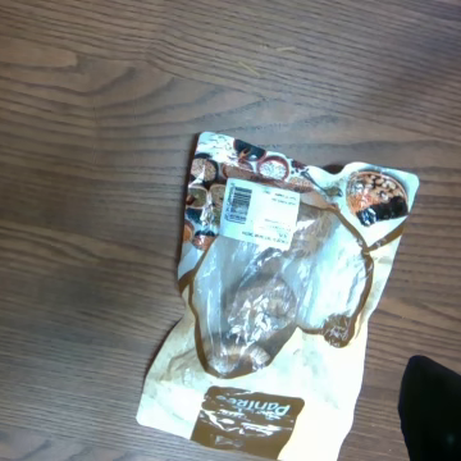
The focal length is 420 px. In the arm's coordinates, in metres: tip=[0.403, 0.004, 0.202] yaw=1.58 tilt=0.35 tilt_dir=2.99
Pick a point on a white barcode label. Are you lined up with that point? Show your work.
White barcode label: pixel (258, 213)
Where the gripper would land: (157, 246)
Error right in the picture ~ 0.065 m
Error up in the picture ~ 0.027 m
Picture right, in the arm's axes = (cos(yaw), sin(yaw)) = (cos(1.58), sin(1.58)) = (-0.009, 1.000)
Picture up, in the arm's axes = (-sin(yaw), cos(yaw)) = (-1.000, -0.009)
Move = error right * picture right + error up * picture up = 0.065 * (-0.009, 1.000) + 0.027 * (-1.000, -0.009) = (-0.028, 0.065) m
Target = tip + move = (0.403, 0.004) + (-0.028, 0.065) = (0.375, 0.069) m
Distance to move = sqrt((-0.028)**2 + 0.065**2) = 0.071 m
Lined up (within 0.02 m)? 0.071 >= 0.02, so no
